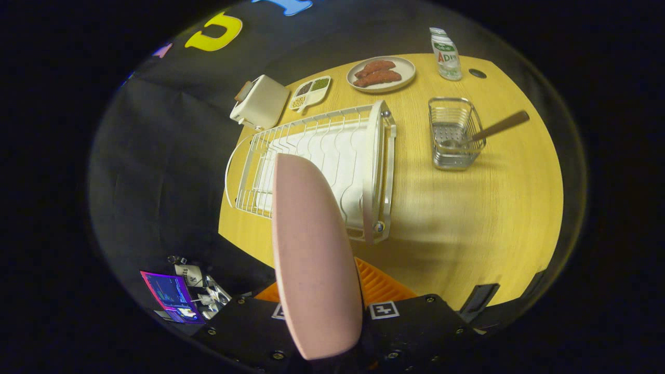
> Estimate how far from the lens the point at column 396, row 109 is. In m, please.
It's roughly 0.32 m from the lens.
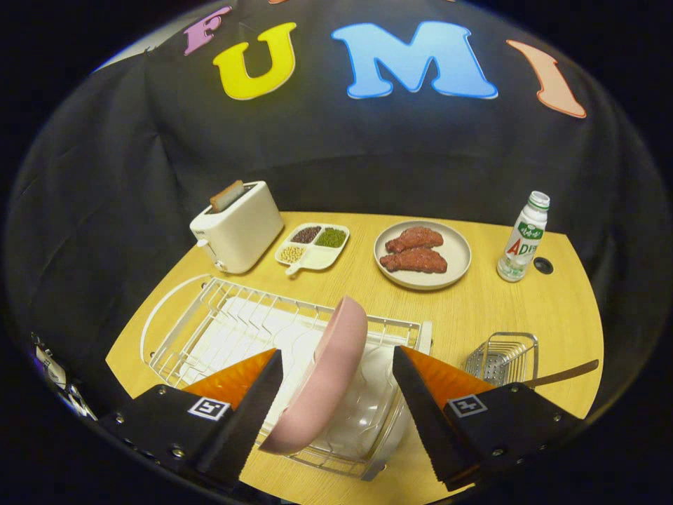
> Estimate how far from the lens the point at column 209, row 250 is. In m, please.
It's roughly 0.48 m from the lens.
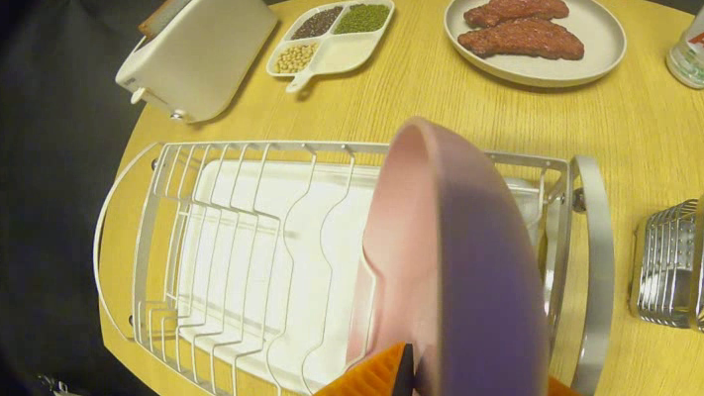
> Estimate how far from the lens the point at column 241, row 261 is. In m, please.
It's roughly 0.32 m from the lens.
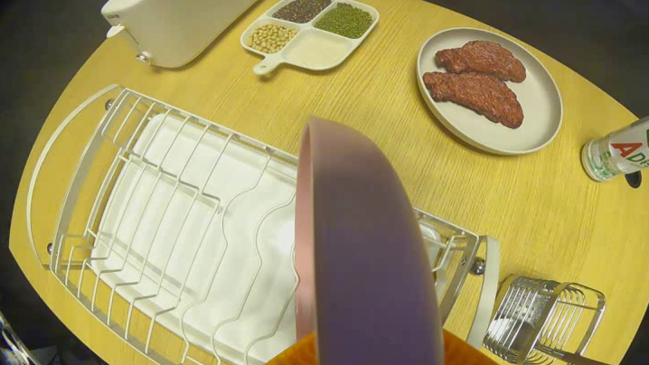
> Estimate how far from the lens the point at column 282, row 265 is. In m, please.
It's roughly 0.28 m from the lens.
